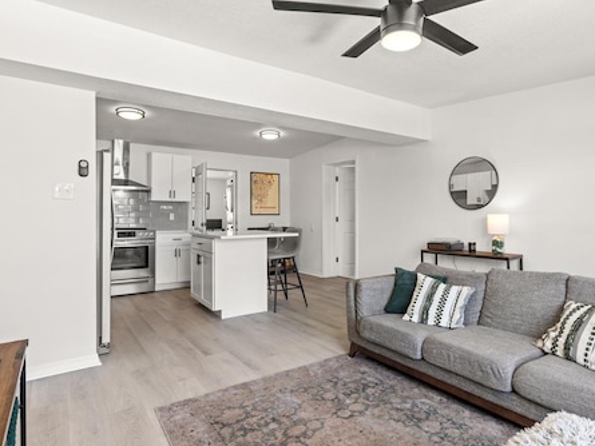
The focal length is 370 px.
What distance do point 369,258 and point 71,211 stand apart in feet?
13.5

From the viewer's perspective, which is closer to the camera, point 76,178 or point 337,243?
point 76,178

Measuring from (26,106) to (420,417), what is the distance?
3345 mm

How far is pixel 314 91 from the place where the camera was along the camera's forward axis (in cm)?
371

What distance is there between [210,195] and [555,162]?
6.18 metres

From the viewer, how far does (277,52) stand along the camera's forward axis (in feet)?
10.2

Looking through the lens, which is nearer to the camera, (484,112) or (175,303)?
(484,112)

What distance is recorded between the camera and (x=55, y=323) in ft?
9.64

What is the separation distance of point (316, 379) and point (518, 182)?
3073 mm

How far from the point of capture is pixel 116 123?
5238 mm

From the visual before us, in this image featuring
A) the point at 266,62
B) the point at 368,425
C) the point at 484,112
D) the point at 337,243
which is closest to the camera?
the point at 368,425

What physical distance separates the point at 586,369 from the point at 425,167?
3437 mm

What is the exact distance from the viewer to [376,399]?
2359 mm

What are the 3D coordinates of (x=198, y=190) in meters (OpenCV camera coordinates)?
(-1.64, -0.56, 6.49)

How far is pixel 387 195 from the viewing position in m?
5.54

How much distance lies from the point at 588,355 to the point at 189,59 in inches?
131

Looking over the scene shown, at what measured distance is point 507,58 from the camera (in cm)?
307

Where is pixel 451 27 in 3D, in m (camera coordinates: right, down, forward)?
(1.11, -1.40, 2.59)

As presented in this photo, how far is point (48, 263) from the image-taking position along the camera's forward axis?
2.90 m

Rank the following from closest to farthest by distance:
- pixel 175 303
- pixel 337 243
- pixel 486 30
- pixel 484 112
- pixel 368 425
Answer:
1. pixel 368 425
2. pixel 486 30
3. pixel 484 112
4. pixel 175 303
5. pixel 337 243

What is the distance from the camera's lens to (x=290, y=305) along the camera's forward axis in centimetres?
485

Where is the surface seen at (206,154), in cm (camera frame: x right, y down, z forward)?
(-166, -128, 711)

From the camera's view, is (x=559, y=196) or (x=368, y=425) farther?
(x=559, y=196)
